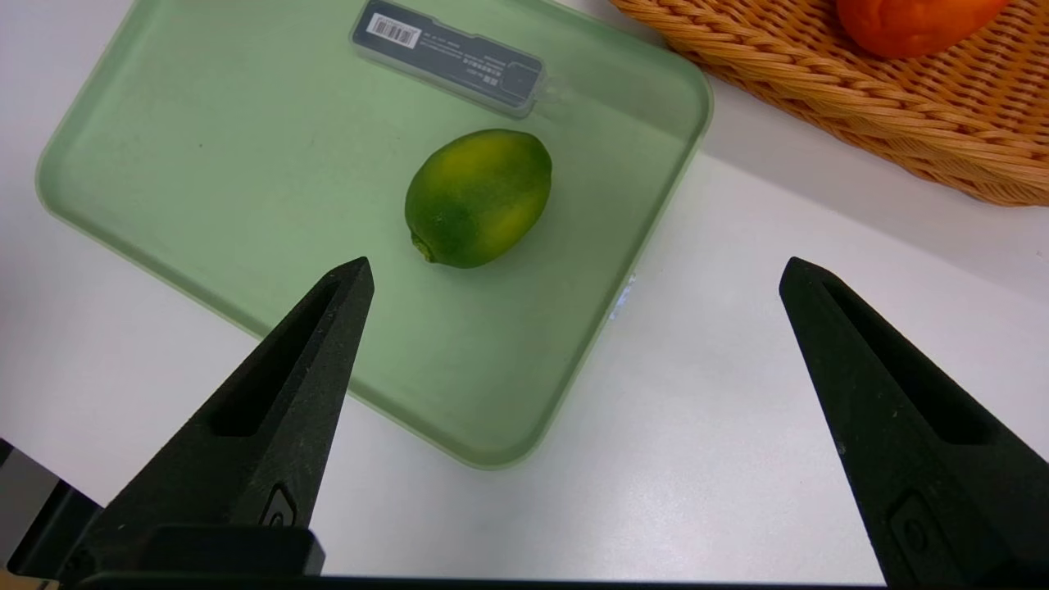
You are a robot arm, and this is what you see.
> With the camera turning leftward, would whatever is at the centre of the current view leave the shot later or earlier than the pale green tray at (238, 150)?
earlier
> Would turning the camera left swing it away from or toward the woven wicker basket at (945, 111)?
away from
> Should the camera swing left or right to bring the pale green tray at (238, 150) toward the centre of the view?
left
